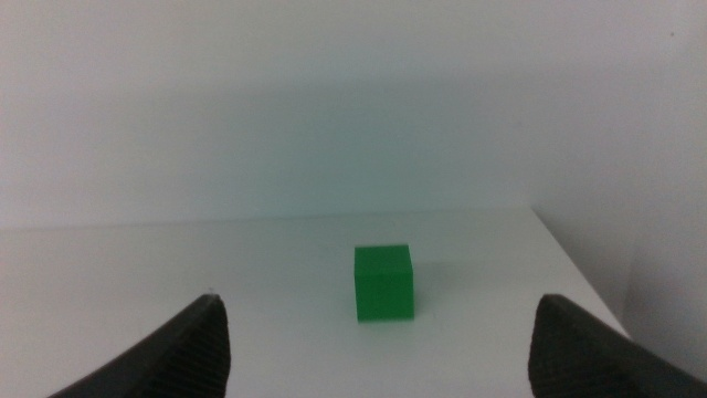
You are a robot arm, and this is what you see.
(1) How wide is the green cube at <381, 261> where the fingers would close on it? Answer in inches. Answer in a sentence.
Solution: The green cube at <381, 261> is approximately 1.9 inches in width.
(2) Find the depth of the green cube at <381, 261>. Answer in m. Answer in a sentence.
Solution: In camera coordinates, the green cube at <381, 261> has a depth of 0.441 metres.
